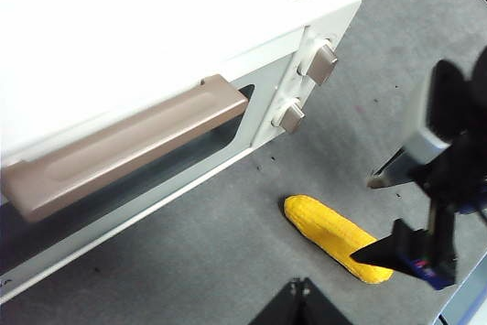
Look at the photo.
In gripper coordinates, how is the oven at (138, 70) offset from the fingertips (centimetres)? A rough figure will do. Return JSON. Count right and down and forward as positive. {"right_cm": -9, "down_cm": -6, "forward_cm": 13}
From this vantage point, how far off is the corn at (334, 238) (centimetres)? A rough figure will do. Return JSON. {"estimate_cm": 43}
Give me the side offset to the corn at (334, 238), measured from the fingertips. [centimetres] A rough figure will do. Return JSON. Use signs: + is right. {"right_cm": 3}
